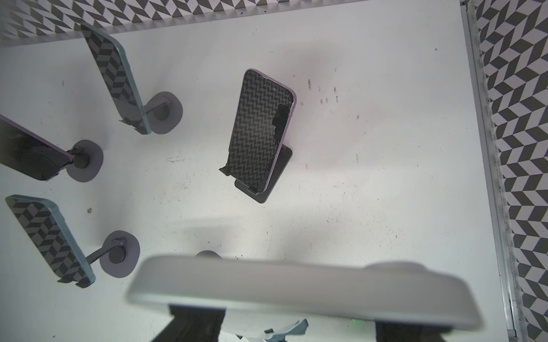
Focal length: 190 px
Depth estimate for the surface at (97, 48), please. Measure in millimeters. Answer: ~278 millimeters.
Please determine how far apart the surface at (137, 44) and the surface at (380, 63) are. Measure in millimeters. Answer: ~547 millimeters.
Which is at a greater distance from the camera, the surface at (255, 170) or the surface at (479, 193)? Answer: The surface at (479, 193).
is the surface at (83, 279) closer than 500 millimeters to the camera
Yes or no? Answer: Yes.
